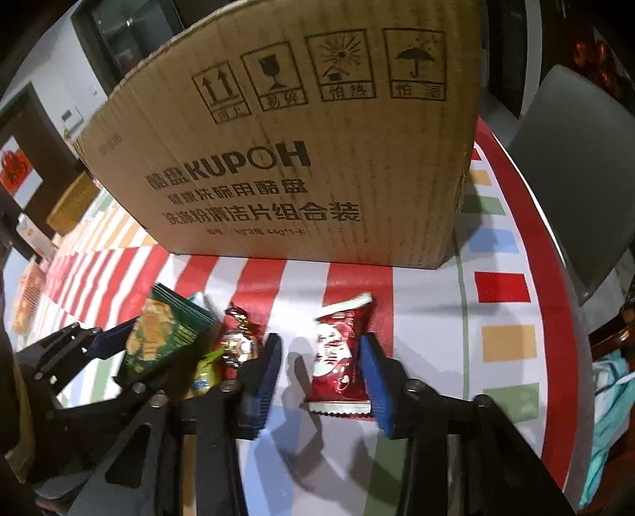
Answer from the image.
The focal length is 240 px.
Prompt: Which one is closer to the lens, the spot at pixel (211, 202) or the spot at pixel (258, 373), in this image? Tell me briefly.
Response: The spot at pixel (258, 373), I think.

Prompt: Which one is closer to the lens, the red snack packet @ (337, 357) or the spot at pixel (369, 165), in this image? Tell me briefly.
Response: The spot at pixel (369, 165), I think.

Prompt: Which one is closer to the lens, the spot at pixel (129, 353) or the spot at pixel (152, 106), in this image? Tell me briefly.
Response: The spot at pixel (152, 106), I think.

